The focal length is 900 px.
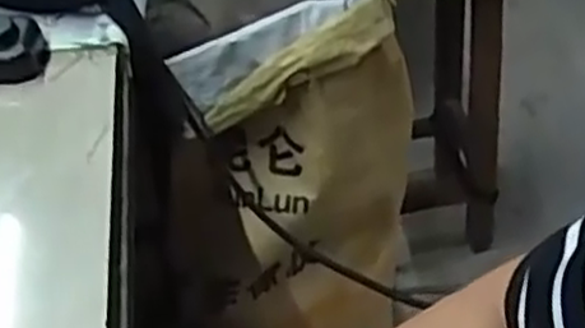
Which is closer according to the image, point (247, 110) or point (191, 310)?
point (247, 110)

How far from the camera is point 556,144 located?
182.2 centimetres

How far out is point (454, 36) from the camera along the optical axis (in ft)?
4.862

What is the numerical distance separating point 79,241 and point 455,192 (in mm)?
1051

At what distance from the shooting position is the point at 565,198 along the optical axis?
185.4 centimetres

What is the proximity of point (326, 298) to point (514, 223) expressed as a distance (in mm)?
990

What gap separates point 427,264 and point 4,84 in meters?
1.029

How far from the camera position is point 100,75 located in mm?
582

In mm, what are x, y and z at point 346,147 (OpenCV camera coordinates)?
(44, -14, 742)

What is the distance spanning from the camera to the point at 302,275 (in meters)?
0.800

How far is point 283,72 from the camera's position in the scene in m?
0.653

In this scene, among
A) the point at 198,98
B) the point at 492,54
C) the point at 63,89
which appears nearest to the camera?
the point at 63,89

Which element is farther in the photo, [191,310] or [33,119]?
[191,310]

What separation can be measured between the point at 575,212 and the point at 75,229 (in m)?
1.566

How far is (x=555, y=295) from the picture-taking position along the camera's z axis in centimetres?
34.7

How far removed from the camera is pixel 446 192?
1.450 metres

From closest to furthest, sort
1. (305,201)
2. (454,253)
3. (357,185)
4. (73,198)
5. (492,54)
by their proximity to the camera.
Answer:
(73,198)
(305,201)
(357,185)
(492,54)
(454,253)

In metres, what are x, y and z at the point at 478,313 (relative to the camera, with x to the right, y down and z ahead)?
(0.079, 0.063, 0.376)

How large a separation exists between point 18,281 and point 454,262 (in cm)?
113.7

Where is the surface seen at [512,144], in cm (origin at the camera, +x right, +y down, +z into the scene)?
(43.0, -3.7, 172.8)

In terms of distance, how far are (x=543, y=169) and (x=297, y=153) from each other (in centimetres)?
117.7

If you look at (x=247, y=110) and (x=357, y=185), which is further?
(x=357, y=185)

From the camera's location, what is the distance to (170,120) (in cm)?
65.4
